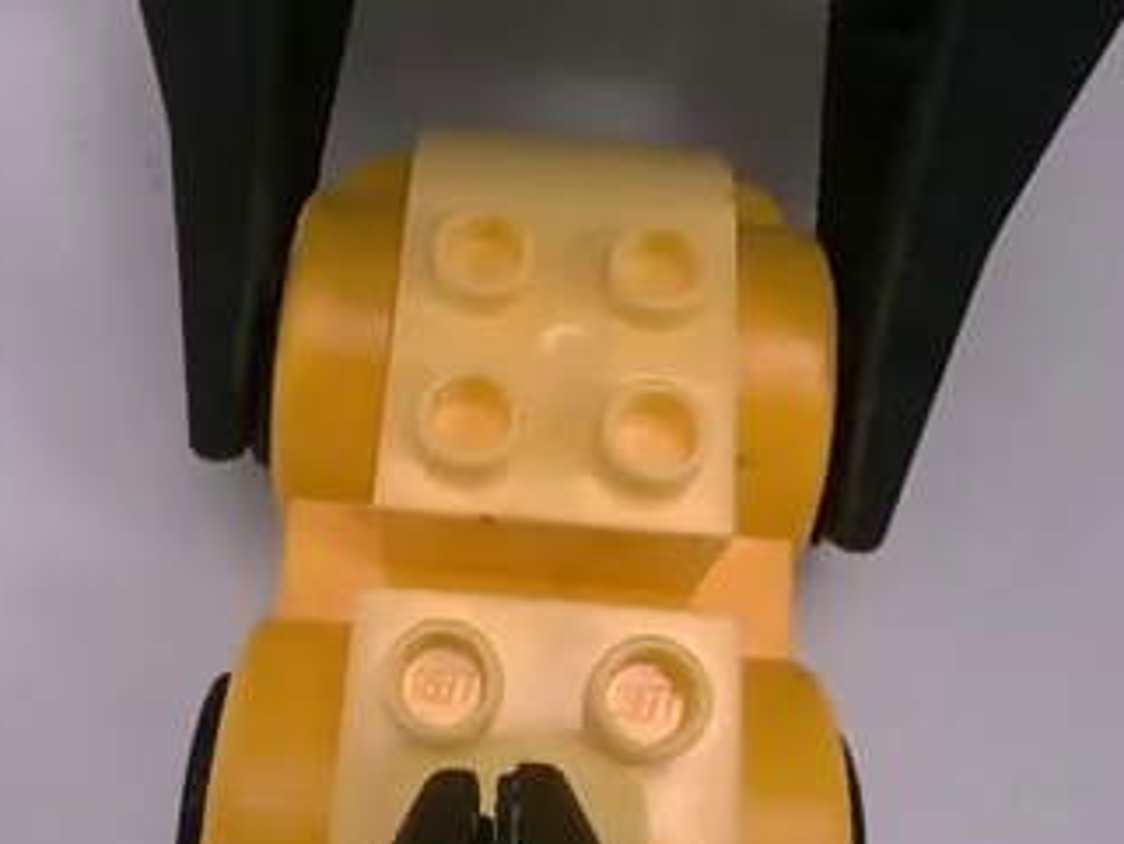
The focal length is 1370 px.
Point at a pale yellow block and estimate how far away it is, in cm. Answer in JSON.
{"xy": [565, 337], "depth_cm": 12.8}
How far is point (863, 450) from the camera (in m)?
0.136
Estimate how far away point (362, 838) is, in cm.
11.2
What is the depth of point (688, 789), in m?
0.110
